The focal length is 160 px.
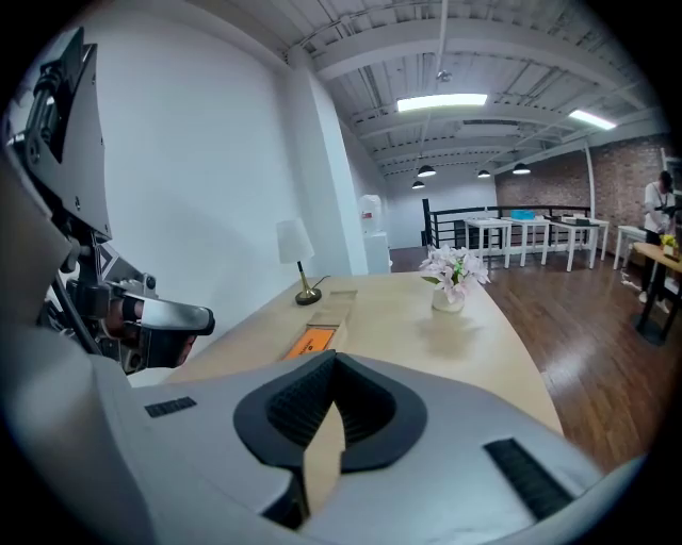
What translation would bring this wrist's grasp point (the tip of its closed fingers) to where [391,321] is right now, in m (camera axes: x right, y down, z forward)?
(0.174, 0.113, 0.383)

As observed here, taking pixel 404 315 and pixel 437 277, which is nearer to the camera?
pixel 437 277

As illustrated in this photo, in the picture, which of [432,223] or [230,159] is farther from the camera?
[432,223]

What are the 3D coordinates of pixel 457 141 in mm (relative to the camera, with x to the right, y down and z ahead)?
(2985, -3275, 2862)

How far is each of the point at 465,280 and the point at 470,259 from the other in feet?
0.211

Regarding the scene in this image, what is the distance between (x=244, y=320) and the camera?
2.207ft

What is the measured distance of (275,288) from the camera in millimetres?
885

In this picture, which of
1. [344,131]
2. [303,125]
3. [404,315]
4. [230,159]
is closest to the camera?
[404,315]

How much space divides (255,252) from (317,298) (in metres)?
0.399

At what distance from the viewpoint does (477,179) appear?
377.2 centimetres

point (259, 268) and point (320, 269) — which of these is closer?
point (259, 268)

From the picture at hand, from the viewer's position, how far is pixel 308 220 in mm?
1222

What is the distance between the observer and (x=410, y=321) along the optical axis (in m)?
0.466

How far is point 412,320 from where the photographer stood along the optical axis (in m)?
0.469

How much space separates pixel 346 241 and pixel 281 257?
674mm

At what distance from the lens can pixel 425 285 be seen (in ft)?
2.139

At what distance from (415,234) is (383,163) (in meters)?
2.506

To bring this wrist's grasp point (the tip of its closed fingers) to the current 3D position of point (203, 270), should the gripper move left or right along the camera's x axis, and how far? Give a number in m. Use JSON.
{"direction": "left", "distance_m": 0.536}

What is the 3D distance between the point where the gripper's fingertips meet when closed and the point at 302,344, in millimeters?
289

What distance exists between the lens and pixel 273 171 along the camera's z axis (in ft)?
2.899

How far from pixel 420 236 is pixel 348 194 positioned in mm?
4332

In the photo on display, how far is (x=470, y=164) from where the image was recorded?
12.168 feet

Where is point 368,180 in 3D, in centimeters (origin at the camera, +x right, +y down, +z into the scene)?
(66.2, -208.1, 341.5)

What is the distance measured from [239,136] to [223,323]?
0.950m

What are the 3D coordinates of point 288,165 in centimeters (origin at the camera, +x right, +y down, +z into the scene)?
(-36.6, -75.1, 100.6)

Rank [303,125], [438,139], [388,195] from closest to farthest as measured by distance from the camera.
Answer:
[303,125] < [438,139] < [388,195]

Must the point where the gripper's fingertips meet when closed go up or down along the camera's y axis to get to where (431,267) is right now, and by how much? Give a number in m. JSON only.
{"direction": "up", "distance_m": 0.061}
